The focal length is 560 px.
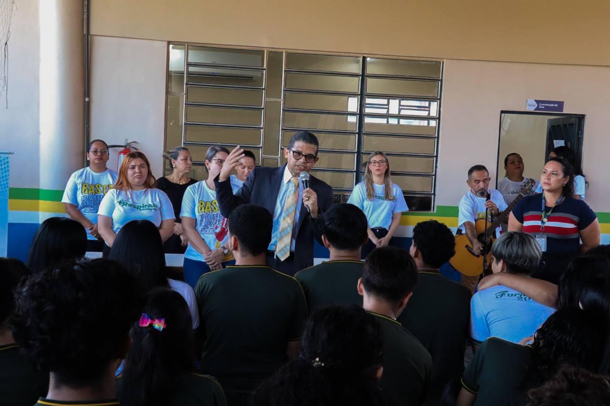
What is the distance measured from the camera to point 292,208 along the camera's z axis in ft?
12.2

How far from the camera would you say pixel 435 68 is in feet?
21.3

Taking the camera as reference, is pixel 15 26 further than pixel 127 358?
Yes

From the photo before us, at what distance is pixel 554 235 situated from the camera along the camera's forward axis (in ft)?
13.1

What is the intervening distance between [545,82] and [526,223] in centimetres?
311

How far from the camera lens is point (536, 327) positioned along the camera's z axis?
7.72 feet

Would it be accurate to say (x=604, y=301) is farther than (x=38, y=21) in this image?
No

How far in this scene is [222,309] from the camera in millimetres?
2299

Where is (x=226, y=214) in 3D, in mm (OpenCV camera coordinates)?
(-500, 76, 3521)

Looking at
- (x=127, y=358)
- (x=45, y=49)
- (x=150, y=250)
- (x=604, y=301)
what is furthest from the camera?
(x=45, y=49)

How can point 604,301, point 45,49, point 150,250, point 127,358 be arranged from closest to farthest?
point 127,358, point 604,301, point 150,250, point 45,49

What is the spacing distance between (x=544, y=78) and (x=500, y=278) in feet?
15.5

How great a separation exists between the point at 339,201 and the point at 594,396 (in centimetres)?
542

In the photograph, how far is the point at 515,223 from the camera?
422 centimetres

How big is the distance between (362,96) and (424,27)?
1.05 m

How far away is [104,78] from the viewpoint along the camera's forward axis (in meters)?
5.92

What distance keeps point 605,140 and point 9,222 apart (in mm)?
6760

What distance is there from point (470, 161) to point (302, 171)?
3500 mm

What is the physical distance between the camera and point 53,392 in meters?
1.25

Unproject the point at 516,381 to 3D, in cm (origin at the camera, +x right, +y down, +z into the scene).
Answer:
(70, 59, 184)

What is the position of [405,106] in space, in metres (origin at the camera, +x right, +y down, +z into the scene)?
(1.19, -1.14, 6.53)

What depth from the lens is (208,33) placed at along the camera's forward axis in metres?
6.06

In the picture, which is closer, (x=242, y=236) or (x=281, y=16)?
(x=242, y=236)
